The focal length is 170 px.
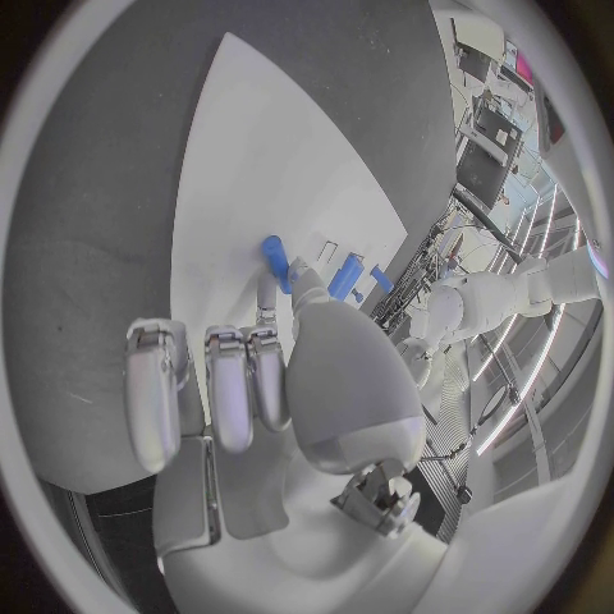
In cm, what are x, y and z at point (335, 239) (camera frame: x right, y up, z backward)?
(3.6, 5.6, -17.6)

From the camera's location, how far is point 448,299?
0.27 metres

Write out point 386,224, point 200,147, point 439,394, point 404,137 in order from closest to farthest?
point 200,147 < point 404,137 < point 386,224 < point 439,394

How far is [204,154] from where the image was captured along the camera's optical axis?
0.213 ft

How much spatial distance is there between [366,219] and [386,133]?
0.08m

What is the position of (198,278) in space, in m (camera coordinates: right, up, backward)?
(-0.070, 0.015, -0.106)

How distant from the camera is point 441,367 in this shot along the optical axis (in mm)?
799

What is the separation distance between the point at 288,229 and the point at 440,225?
67.1 centimetres

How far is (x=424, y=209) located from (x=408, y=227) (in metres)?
0.07

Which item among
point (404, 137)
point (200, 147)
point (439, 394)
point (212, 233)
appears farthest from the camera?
point (439, 394)

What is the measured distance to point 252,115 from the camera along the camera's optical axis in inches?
2.62

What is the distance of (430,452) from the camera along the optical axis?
0.73 meters

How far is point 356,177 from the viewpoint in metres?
0.14

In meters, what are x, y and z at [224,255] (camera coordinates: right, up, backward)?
(-0.052, 0.028, -0.109)

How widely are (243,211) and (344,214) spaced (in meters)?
0.10

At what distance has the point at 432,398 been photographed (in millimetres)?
601

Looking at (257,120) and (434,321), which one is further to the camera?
(434,321)

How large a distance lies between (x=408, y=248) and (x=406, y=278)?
0.710 ft

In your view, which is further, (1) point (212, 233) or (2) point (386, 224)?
(2) point (386, 224)

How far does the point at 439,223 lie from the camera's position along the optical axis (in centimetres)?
48.7

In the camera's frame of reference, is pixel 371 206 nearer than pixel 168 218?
No

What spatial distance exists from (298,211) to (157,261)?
102 millimetres

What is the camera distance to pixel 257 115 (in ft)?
0.22
